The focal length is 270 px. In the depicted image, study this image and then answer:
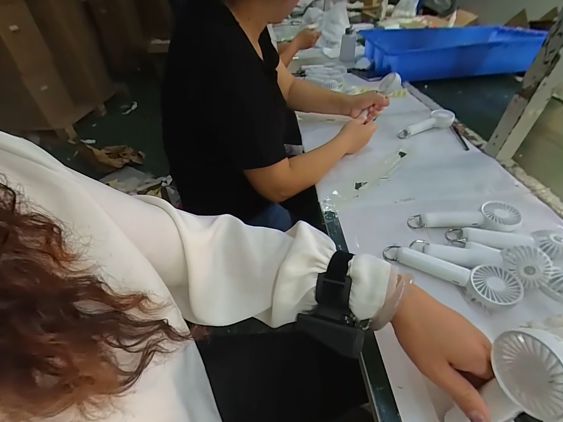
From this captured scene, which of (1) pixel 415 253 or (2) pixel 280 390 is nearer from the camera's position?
(1) pixel 415 253

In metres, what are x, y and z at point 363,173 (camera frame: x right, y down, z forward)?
(0.177, -0.081, 0.576)

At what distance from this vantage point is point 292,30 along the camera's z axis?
64.83 inches

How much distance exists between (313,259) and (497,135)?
0.568 metres

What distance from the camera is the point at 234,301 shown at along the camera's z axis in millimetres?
307

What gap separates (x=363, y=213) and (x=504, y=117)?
14.91 inches

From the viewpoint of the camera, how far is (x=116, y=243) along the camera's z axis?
0.208 meters

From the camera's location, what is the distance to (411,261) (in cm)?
39.5

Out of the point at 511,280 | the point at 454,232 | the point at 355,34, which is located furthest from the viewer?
the point at 355,34

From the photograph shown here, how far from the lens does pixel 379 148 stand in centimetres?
65.7

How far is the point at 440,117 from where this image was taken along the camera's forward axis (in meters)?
0.702

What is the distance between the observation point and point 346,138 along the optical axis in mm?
587

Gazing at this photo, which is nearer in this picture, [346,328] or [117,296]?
[117,296]

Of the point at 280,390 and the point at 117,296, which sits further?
the point at 280,390

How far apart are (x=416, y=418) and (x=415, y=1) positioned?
265.4 centimetres

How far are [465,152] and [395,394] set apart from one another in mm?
561

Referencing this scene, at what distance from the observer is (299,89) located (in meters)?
0.721

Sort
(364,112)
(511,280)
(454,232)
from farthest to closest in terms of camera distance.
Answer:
(364,112)
(454,232)
(511,280)

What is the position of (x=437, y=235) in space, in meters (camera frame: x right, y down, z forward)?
(0.262, 0.041, 0.449)

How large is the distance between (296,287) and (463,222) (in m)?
0.334

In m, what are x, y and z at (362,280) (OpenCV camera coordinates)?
(0.081, 0.069, 0.267)

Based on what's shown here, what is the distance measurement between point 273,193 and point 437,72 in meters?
0.923

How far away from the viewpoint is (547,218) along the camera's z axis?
46.4 cm
